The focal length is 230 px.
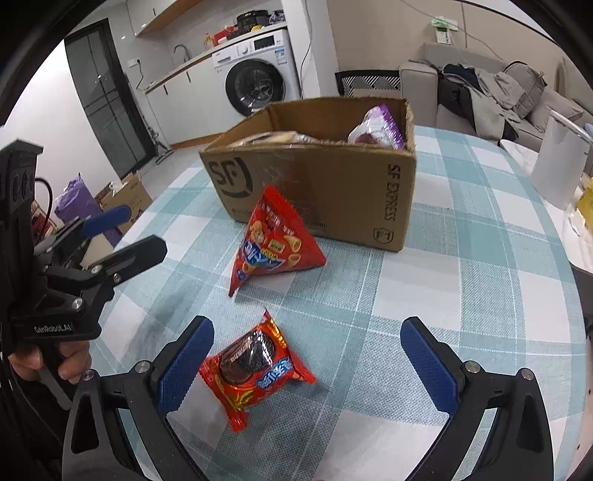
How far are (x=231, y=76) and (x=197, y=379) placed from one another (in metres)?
1.931

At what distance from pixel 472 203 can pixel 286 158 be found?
0.790 ft

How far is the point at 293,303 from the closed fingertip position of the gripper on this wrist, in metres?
0.067

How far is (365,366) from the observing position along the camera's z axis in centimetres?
15.0

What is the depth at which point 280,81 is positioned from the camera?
134.1 cm

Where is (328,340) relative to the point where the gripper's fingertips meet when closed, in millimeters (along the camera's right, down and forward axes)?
(16, 30, 39)

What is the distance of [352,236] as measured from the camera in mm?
214

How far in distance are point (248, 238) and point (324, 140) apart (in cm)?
20.8

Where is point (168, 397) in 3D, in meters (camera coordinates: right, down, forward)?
(-0.049, 0.050, 0.057)

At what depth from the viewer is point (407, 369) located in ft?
0.464

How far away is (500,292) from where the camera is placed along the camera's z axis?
0.157 m

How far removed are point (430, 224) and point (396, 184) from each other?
104 mm

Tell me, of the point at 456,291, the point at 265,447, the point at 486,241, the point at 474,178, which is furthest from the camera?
the point at 474,178

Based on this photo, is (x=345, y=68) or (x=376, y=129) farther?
(x=345, y=68)

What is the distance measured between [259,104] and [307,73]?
1.531 ft

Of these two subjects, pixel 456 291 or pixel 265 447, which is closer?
pixel 265 447

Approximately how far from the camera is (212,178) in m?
0.228

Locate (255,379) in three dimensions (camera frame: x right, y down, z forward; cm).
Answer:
(-3.3, 8.1, 12.9)

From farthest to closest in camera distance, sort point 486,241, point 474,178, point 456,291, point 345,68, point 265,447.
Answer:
point 345,68
point 474,178
point 486,241
point 456,291
point 265,447

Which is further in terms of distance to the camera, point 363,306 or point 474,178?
point 474,178

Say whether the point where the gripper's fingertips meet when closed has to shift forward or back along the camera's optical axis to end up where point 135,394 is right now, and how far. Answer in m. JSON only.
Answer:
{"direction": "back", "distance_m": 0.082}

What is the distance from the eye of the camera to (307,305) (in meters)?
0.191

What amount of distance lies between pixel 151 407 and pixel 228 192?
23.0cm

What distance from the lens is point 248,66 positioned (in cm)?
121.5

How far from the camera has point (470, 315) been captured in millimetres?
153

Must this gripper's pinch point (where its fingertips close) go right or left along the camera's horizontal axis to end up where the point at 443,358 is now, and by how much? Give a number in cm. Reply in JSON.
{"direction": "right", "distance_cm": 5.2}

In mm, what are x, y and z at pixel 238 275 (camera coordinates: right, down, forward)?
(-58, 18, 190)
